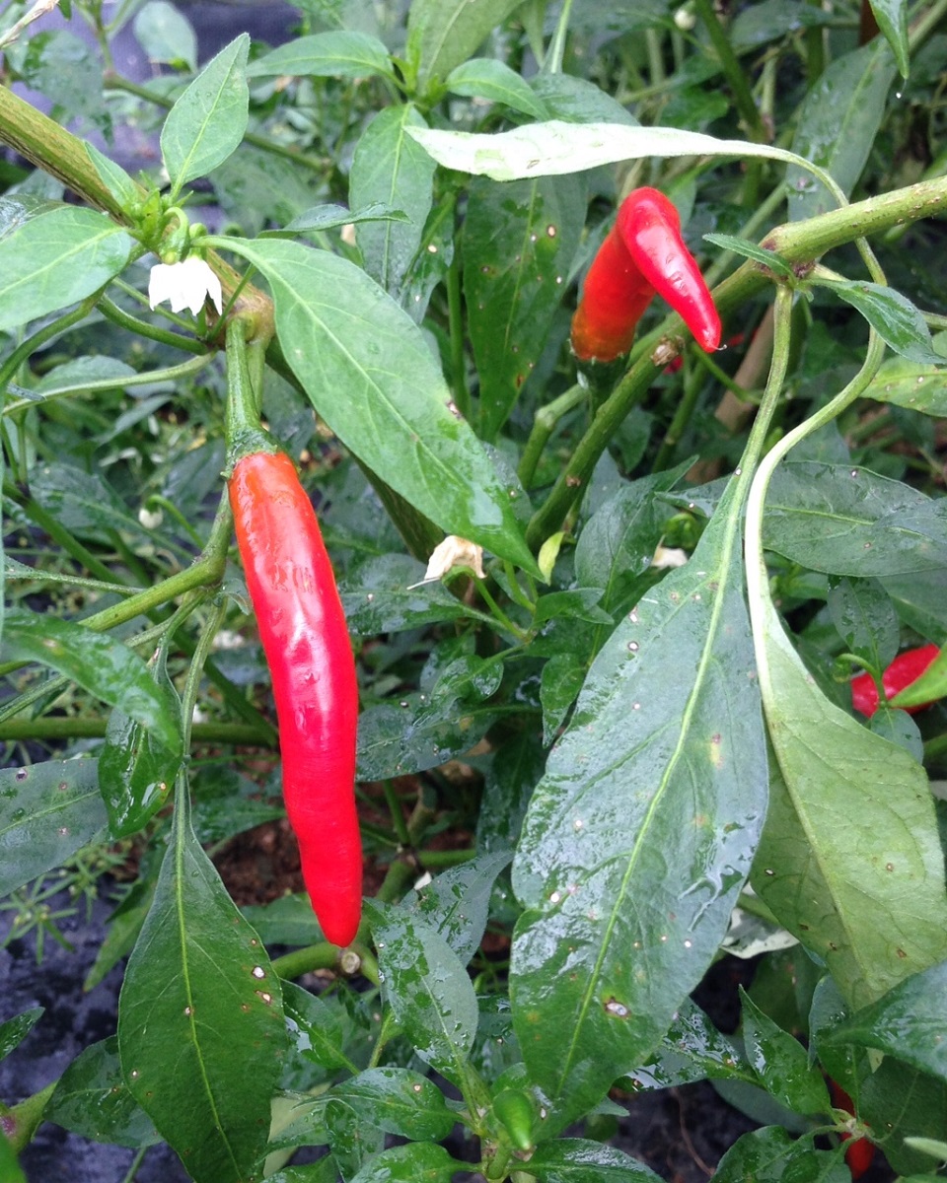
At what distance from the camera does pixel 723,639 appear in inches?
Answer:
11.6 inches
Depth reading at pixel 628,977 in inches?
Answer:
10.4 inches
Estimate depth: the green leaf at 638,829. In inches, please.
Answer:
10.8 inches
